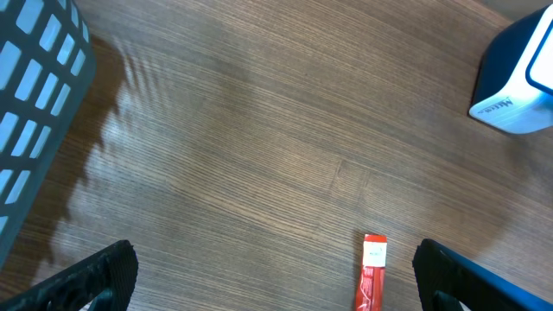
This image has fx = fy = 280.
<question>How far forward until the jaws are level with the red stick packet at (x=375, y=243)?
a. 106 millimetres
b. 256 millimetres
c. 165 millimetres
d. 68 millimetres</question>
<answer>c. 165 millimetres</answer>
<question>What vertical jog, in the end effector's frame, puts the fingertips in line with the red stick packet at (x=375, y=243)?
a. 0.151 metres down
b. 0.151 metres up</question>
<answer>a. 0.151 metres down</answer>
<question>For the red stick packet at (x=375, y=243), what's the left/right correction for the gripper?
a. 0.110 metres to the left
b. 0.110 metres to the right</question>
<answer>b. 0.110 metres to the right</answer>
